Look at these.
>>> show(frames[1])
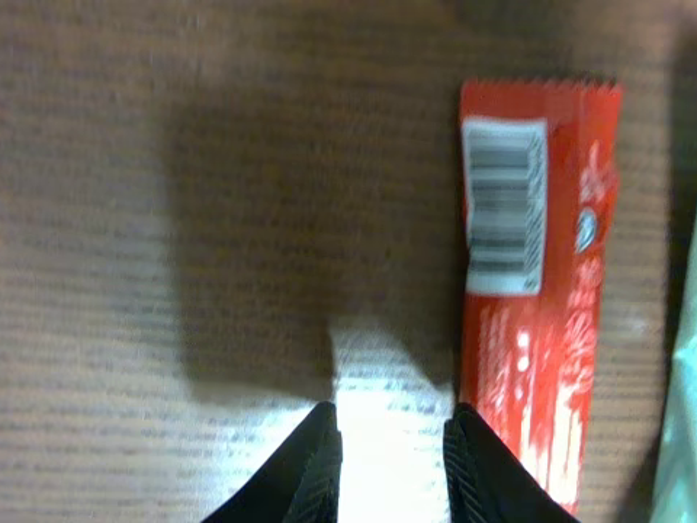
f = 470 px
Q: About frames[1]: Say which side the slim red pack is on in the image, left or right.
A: right
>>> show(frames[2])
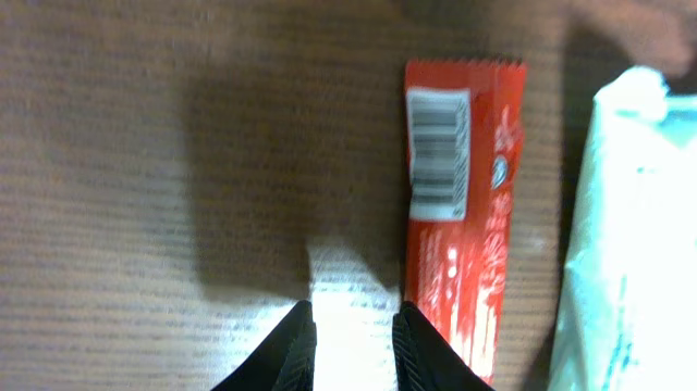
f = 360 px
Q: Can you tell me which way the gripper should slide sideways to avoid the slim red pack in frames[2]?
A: left
